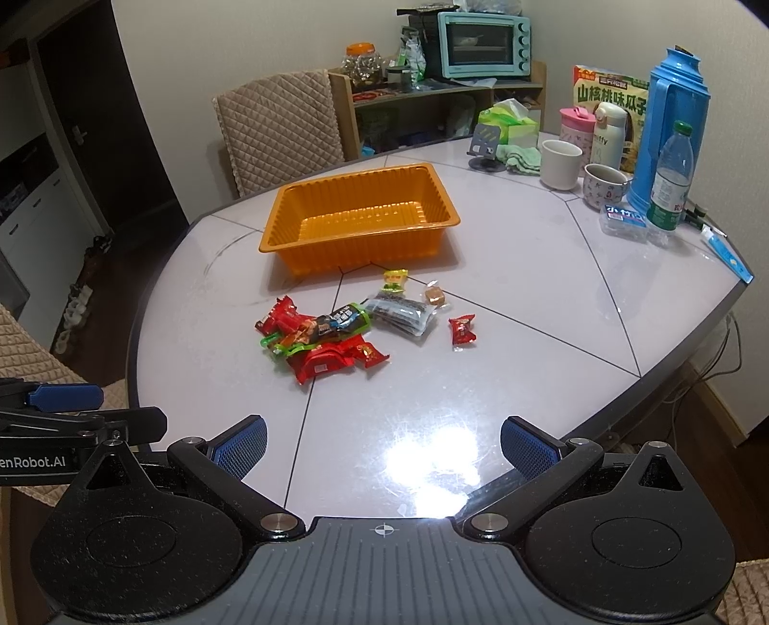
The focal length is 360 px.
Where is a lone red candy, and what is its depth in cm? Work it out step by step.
Pixel: (462, 330)
Opposite edges: (461, 315), (466, 344)
Apparent size = sqrt((466 - 461)^2 + (344 - 315)^2) = 29 px
True size: about 3.4 cm
Distance from the camera = focal length * true size / apparent size = 360 * 3.4 / 29 = 42.2 cm
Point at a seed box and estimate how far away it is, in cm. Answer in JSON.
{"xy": [611, 91], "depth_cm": 55.5}
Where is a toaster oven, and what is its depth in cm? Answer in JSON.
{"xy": [483, 46], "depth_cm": 110.5}
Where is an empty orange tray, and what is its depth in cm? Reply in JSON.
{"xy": [269, 240], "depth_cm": 48.3}
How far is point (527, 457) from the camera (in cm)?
11.0
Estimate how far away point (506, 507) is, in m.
0.06
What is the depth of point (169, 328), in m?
0.49
